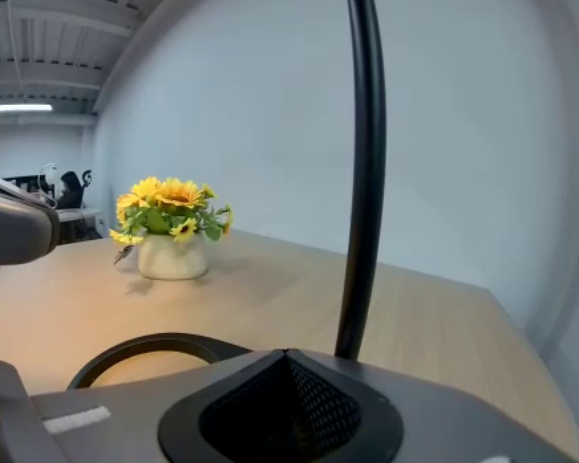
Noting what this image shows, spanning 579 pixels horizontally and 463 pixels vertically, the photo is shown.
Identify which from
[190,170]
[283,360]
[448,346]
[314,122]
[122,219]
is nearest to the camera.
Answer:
[283,360]

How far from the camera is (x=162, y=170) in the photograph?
1107mm

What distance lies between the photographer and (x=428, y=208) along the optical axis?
0.504 meters

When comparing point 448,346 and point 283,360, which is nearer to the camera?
point 283,360

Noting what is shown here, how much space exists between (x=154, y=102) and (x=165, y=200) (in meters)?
1.468

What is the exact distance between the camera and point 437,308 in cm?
31.2

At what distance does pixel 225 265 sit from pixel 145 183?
227mm

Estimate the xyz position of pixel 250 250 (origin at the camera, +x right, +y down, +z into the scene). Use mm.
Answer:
(-111, 52, 558)

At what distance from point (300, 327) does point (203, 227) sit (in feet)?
0.714

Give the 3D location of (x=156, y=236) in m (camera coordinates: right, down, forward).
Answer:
(-0.223, 0.005, 0.298)

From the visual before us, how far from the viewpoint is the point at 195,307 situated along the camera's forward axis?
253 millimetres

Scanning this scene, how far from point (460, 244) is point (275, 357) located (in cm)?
61.3

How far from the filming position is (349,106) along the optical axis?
0.585m

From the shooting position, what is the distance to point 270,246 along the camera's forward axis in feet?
2.062

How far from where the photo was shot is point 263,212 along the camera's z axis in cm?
78.3

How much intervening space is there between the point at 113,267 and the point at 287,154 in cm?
63.3

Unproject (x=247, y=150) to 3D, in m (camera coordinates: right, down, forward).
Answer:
(-0.169, -0.334, 0.792)

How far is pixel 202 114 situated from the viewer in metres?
0.915

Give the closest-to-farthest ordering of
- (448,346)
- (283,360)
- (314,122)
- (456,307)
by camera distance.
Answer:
(283,360)
(448,346)
(456,307)
(314,122)

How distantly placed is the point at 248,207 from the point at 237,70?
0.660m

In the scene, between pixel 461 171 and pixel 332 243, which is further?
pixel 332 243

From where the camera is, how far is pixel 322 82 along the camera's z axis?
622mm

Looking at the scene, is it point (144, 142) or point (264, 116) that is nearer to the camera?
point (264, 116)
